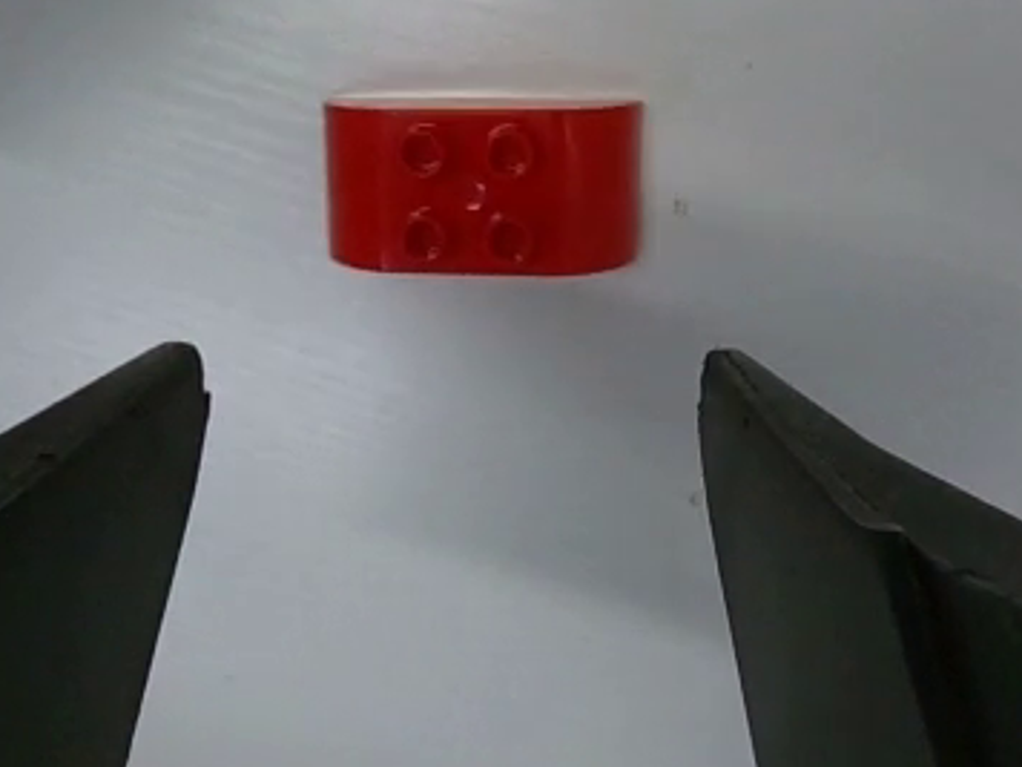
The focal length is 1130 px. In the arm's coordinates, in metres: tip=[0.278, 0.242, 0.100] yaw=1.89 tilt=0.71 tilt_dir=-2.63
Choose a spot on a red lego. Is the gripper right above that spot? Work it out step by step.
Red lego: pixel (449, 188)
Going straight down, the gripper lands at: (514, 272)
Gap right in the picture ≈ -0.013 m
Gap up in the picture ≈ 0.016 m
Picture right, in the arm's axes = (cos(yaw), sin(yaw)) = (cos(1.89), sin(1.89)) = (-0.314, 0.949)
Picture up, in the arm's axes = (-sin(yaw), cos(yaw)) = (-0.949, -0.314)
Move = gap right × picture right + gap up × picture up = -0.013 × (-0.314, 0.949) + 0.016 × (-0.949, -0.314) = (-0.011, -0.017) m
Target = tip + move = (0.278, 0.242) + (-0.011, -0.017) = (0.267, 0.225) m
Length of the move = √((-0.011)² + (-0.017)²) = 0.02025 m
Lined up (within 0.02 m)? 0.02025 ≥ 0.02, so no
